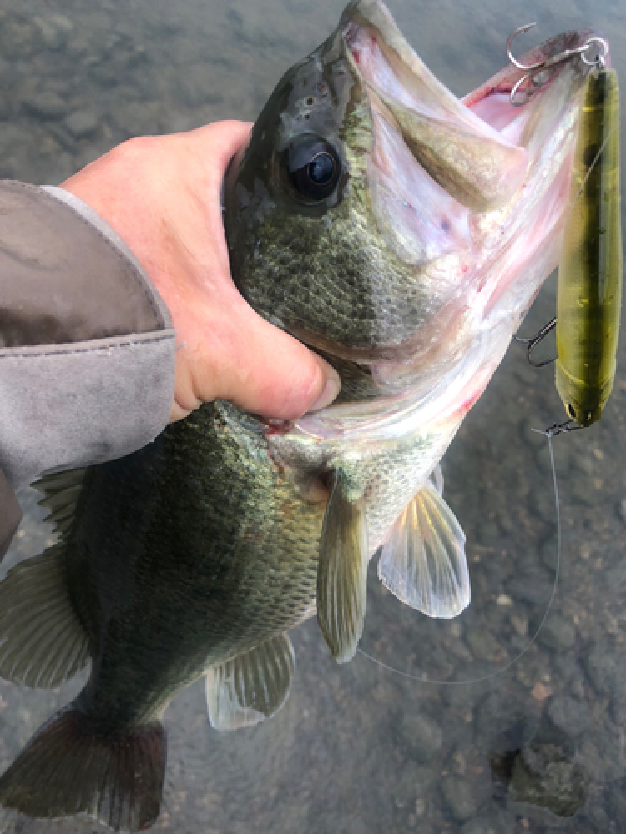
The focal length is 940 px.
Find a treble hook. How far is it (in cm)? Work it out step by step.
Pixel: (553, 59)
Opposite edges: (514, 65), (608, 47)
Apparent span = sqrt((608 - 514)**2 + (65 - 47)**2) = 96 px
Actual span ~ 2.8 cm
Distance from the camera = focal length * actual span / apparent span = 940 * 2.8 / 96 = 27.4 cm
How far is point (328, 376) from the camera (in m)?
0.329
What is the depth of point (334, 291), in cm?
31.1
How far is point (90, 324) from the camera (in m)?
0.275
